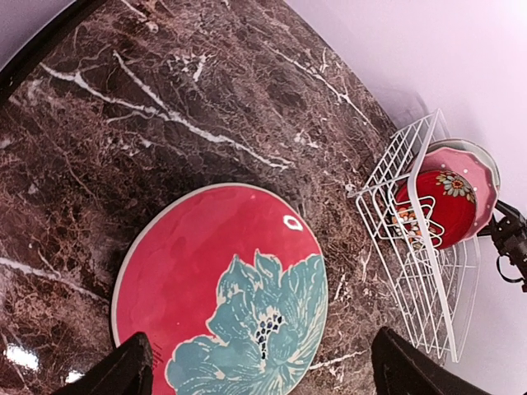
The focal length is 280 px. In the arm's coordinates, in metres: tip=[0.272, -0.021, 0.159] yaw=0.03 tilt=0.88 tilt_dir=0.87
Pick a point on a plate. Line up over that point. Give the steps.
Plate: at (222, 281)
Where the gripper would land: (154, 300)
Offset right in the picture ≈ 0.062 m
Offset up in the picture ≈ 0.011 m
Picture right, in the arm's axes = (cos(yaw), sin(yaw)) = (cos(0.03), sin(0.03)) = (1.000, 0.030)
Picture up, in the arm's axes = (-sin(yaw), cos(yaw)) = (-0.030, 1.000)
Move = offset right × picture right + offset up × picture up = 0.062 × (1.000, 0.030) + 0.011 × (-0.030, 1.000) = (0.062, 0.013) m
Goal = tip + move = (0.272, -0.021) + (0.062, 0.013) = (0.334, -0.008) m
Length of the move = √(0.062² + 0.013²) = 0.063 m
Lined up already (within 0.02 m)? 0.063 ≥ 0.02, so no
